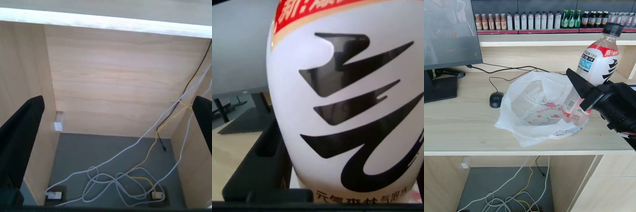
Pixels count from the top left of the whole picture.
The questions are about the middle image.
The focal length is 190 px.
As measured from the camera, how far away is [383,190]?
0.075 m

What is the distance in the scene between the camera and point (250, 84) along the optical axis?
64.2cm

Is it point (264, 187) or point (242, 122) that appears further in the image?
point (242, 122)

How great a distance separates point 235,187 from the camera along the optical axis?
0.226ft

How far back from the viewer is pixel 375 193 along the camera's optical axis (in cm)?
7.5

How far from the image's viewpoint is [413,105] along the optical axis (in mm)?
60

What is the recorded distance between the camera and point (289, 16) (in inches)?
2.41

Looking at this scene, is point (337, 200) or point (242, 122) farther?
point (242, 122)

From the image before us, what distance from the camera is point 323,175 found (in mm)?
75

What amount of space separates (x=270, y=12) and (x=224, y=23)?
0.531 feet

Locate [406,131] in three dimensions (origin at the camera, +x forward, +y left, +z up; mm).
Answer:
(63, -30, -9)

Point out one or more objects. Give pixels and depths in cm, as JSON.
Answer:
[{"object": "bottle", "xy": [361, 100], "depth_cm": 5.8}]

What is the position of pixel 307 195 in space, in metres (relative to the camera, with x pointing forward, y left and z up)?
(0.062, 0.003, -0.029)

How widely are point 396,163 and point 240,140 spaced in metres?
0.577

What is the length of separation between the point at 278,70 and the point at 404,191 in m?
0.072

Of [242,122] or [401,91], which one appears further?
[242,122]

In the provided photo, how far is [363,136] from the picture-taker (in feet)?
0.207
